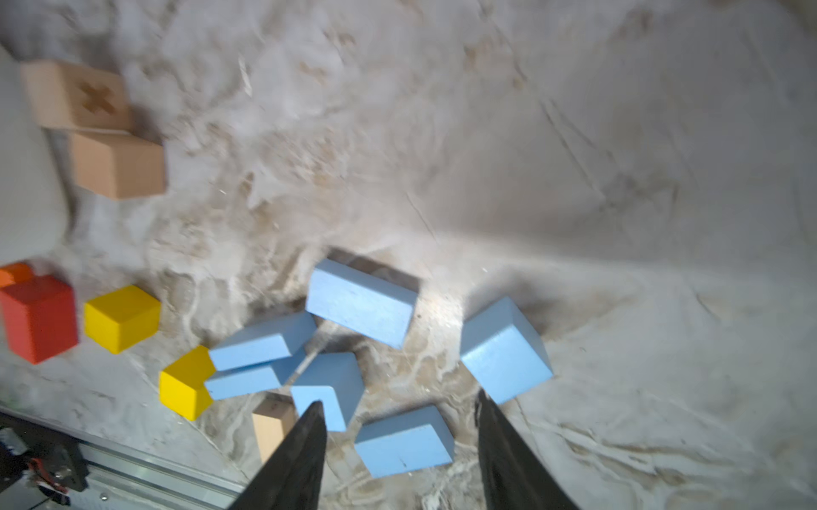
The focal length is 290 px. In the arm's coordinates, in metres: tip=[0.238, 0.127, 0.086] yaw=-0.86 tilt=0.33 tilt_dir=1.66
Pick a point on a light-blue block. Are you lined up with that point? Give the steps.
Light-blue block: at (503, 355)
Spot straight below the gripper: (439, 312)
Gap right in the image ~ 0.033 m
Gap up in the image ~ -0.001 m
Image right, in the arm's axes = (cos(yaw), sin(yaw)) = (cos(-0.86), sin(-0.86)) = (0.652, -0.758)
Image up, in the arm's axes = (-sin(yaw), cos(yaw)) = (0.758, 0.652)
Move = gap right * image right + gap up * image up = 0.033 * (0.652, -0.758) + (-0.001) * (0.758, 0.652) = (0.021, -0.026) m
Goal = tip + move = (0.238, 0.127) + (0.021, -0.026) = (0.259, 0.101) m
Distance to move = sqrt(0.021**2 + (-0.026)**2) = 0.033 m
Lined up (within 0.02 m)? 0.033 >= 0.02, so no
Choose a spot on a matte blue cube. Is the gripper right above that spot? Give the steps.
Matte blue cube: at (404, 443)
Spot straight below the gripper: (439, 312)
Gap right in the image ~ -0.017 m
Gap up in the image ~ -0.079 m
Image right, in the arm's axes = (cos(yaw), sin(yaw)) = (cos(-0.86), sin(-0.86)) = (0.652, -0.758)
Image up, in the arm's axes = (-sin(yaw), cos(yaw)) = (0.758, 0.652)
Move = gap right * image right + gap up * image up = -0.017 * (0.652, -0.758) + (-0.079) * (0.758, 0.652) = (-0.071, -0.039) m
Goal = tip + move = (0.238, 0.127) + (-0.071, -0.039) = (0.167, 0.088) m
Distance to move = sqrt((-0.071)**2 + (-0.039)**2) = 0.081 m
Lined up (within 0.02 m)? 0.081 >= 0.02, so no
